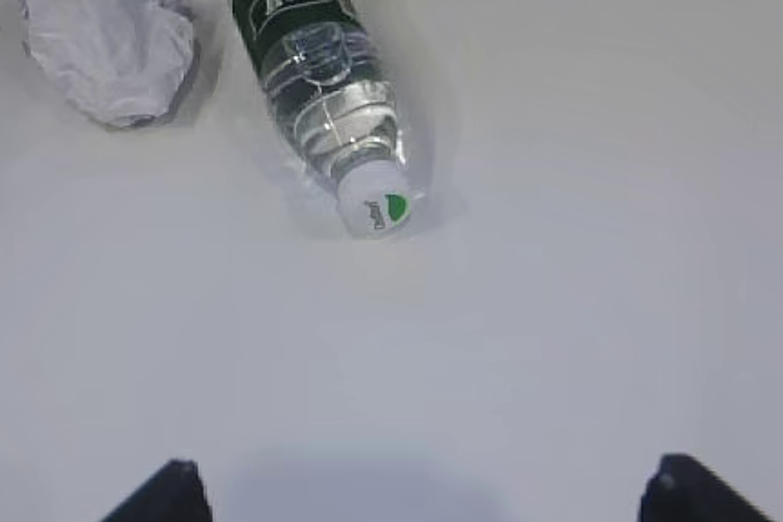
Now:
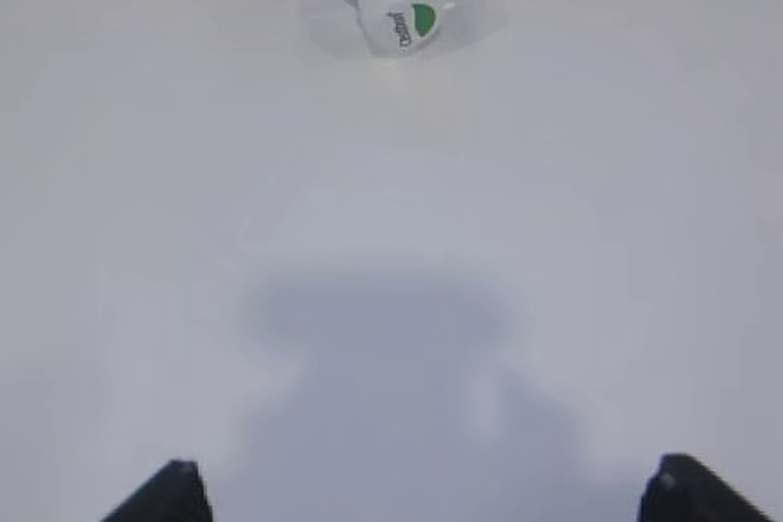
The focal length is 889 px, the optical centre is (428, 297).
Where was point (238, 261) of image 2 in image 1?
[220, 422]
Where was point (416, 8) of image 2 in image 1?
[389, 198]
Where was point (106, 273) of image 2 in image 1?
[93, 435]
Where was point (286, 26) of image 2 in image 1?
[272, 211]
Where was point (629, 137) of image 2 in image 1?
[580, 311]
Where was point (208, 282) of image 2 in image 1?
[190, 443]
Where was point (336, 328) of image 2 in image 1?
[311, 486]
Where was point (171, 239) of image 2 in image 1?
[157, 402]
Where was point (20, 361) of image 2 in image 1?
[4, 520]
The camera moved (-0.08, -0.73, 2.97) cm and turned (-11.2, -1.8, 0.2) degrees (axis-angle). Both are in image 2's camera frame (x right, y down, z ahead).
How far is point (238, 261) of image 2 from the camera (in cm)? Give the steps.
In image 1: (220, 422)
Lens distortion: small
With the camera's turn undone = (220, 422) rotated by (11.2, 1.8, -0.2) degrees = (251, 248)
Parallax in x = 251 - 238 = 13 px
Pixels from centre = 251 - 428 = -177 px
Depth = (focal length * move right - pixels from centre * move ahead) / parallax = (889 * (-0.08) - (-177) * 2.97) / 13 = (-71.12 - (-525.69)) / 13 = 454.57 / 13 = 35.0 cm
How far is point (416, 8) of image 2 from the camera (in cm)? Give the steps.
In image 1: (389, 198)
Lens distortion: small
With the camera's turn undone = (389, 198) rotated by (11.2, 1.8, -0.2) degrees = (415, 16)
Parallax in y = 16 - 8 = 8 px, too small to triangulate
Depth ~ 34.7 cm
